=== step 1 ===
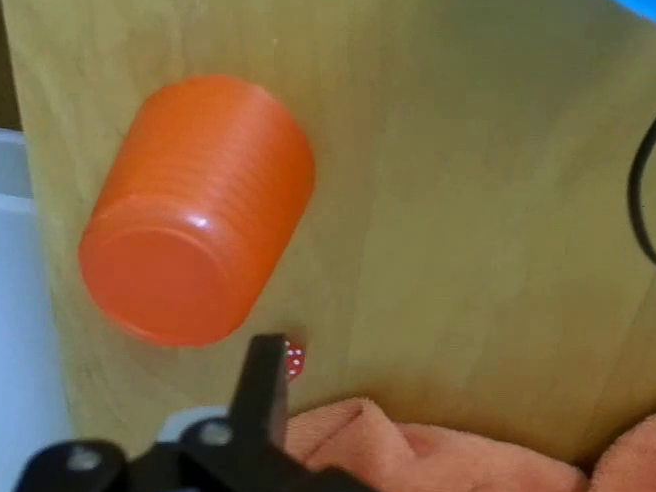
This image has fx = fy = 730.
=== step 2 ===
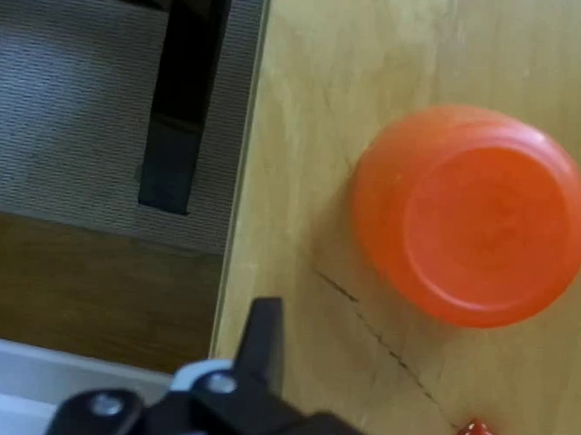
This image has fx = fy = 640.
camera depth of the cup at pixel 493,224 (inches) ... 6.4
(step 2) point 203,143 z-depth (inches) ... 40.7
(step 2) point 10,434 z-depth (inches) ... 34.1
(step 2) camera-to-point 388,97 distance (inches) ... 9.7
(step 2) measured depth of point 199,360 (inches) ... 43.7
